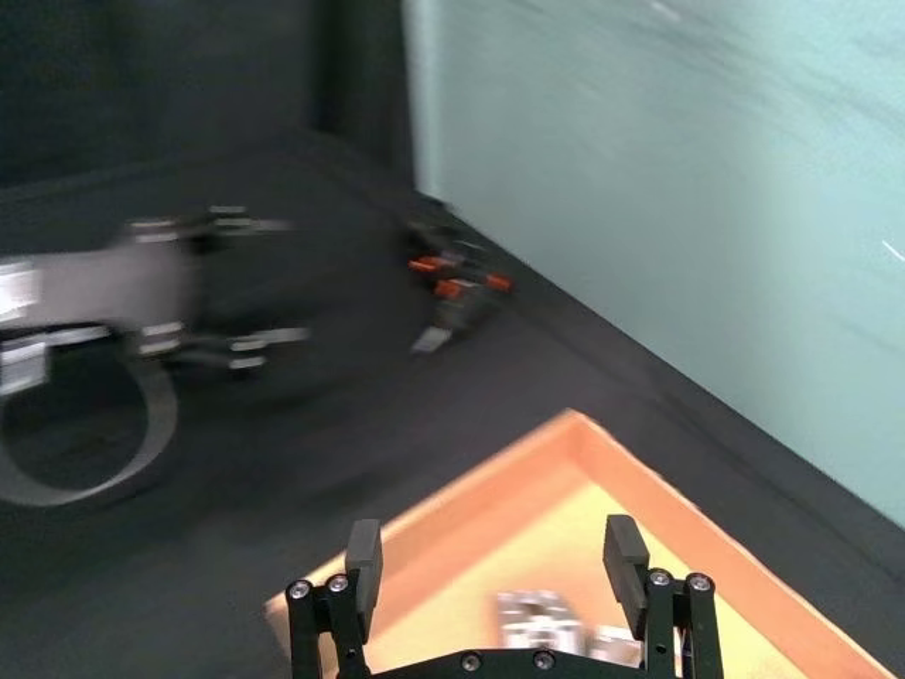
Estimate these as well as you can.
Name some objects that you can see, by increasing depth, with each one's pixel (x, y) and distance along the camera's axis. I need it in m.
silver metallic block: [526, 618]; 0.273 m
orange open box: [530, 517]; 0.330 m
black and orange clamp: [468, 286]; 0.456 m

